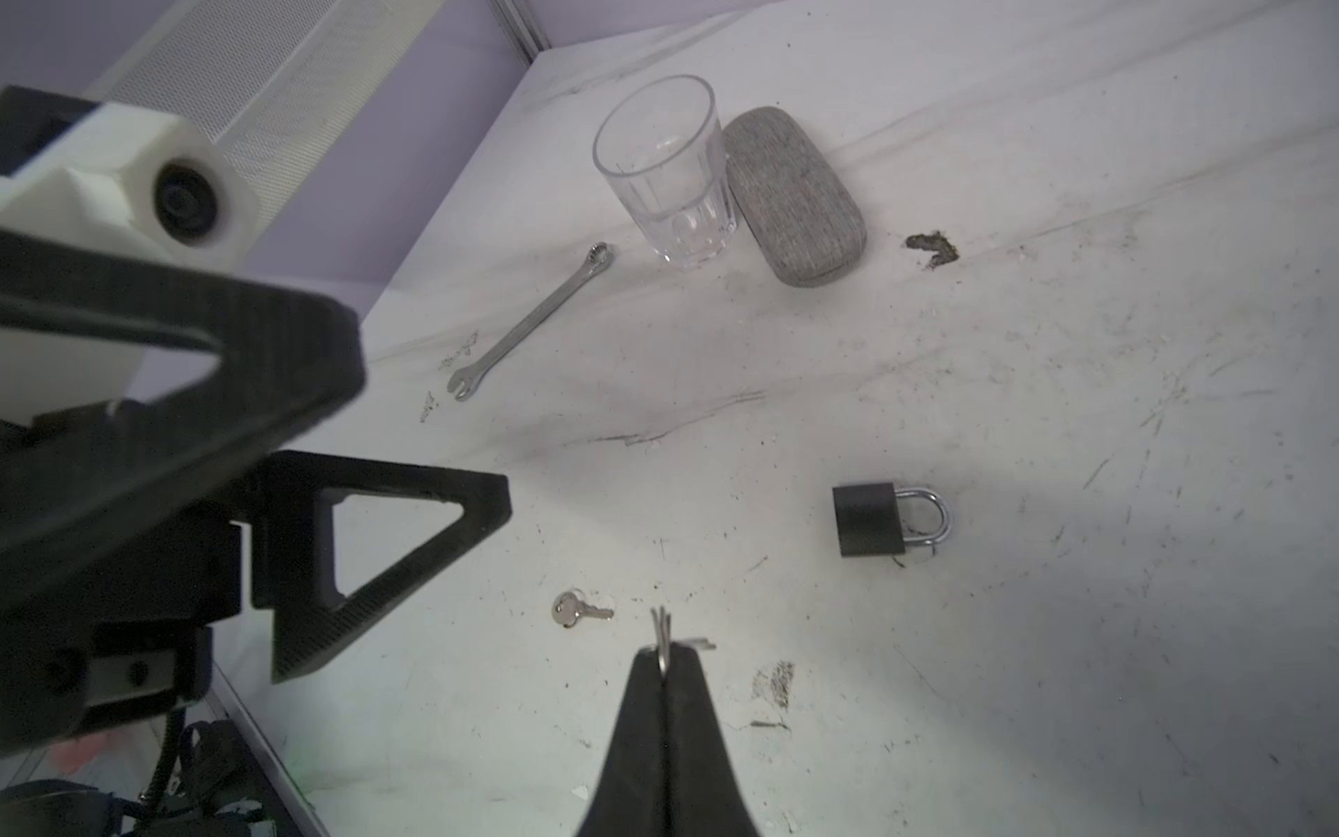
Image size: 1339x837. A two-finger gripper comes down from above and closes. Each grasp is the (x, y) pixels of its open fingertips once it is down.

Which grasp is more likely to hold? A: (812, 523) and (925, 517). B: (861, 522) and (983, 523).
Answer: A

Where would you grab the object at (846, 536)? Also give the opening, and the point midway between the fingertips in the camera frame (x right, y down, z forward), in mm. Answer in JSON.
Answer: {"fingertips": [[815, 527], [922, 518]], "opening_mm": 50, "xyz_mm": [101, 55, 232]}

